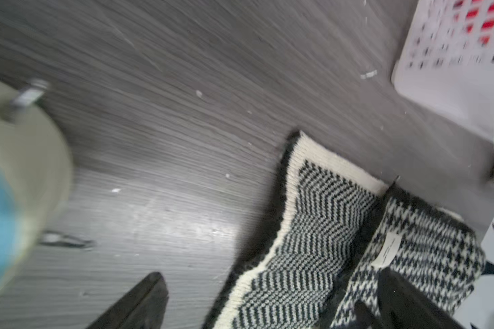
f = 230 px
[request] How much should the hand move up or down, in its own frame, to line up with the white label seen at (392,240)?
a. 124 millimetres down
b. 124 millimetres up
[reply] a
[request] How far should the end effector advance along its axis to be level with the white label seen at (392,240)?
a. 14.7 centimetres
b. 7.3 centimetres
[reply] a
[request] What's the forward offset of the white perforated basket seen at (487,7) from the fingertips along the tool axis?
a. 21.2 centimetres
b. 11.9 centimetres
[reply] b
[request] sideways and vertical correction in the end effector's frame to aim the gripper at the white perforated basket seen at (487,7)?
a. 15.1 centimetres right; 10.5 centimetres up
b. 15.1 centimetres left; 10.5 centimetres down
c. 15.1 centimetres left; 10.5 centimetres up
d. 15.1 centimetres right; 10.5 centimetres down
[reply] a
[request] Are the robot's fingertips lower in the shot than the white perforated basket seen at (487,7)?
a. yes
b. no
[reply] a
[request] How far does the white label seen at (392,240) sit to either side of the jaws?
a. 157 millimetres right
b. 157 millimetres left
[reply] a
